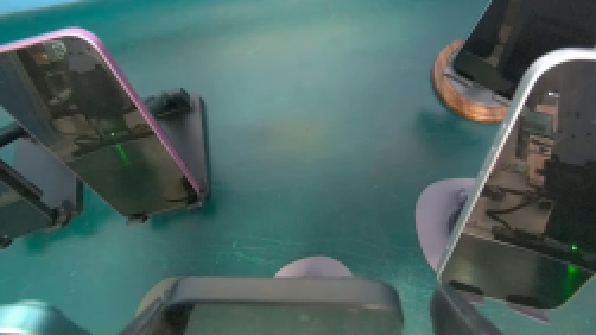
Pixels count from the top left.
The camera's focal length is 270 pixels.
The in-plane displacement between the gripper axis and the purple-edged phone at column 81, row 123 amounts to 14.4 centimetres to the left and 2.2 centimetres up.
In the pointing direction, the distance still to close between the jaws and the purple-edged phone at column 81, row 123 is 10.7 centimetres.
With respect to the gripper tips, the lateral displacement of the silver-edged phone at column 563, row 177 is 12.3 centimetres to the right.
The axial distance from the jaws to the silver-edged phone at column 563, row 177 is 4.3 centimetres.
